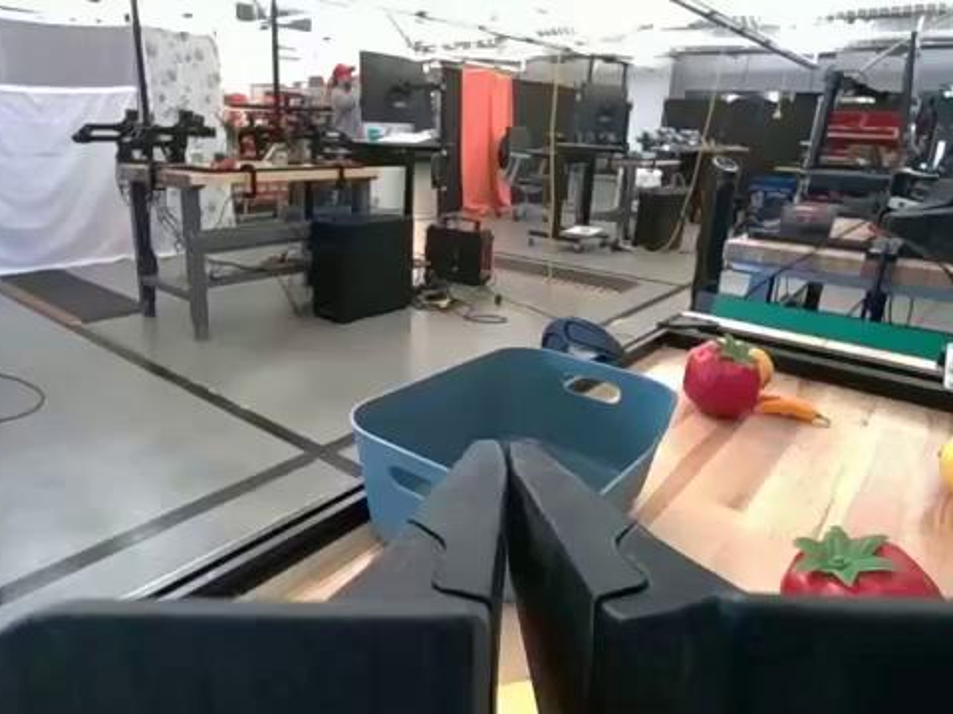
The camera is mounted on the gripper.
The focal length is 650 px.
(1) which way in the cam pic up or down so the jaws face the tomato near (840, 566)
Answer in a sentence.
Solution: The gripper should go down.
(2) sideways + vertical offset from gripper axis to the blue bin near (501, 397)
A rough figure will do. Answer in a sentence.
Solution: The alignment correction needed for the blue bin near (501, 397) in the gripper's frame is 3 centimeters right and 14 centimeters down.
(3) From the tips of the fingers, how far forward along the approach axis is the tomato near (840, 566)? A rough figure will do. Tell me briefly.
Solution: 15 centimeters from the fingertips.
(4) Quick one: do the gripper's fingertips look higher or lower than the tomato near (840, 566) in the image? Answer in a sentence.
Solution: In the image, the gripper's fingertips appear higher than the tomato near (840, 566).
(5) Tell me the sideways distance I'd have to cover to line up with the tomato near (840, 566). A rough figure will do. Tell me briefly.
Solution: 17 centimeters right to line up with the tomato near (840, 566).
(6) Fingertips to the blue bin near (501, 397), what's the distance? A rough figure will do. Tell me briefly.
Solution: Looks like 40 centimeters.
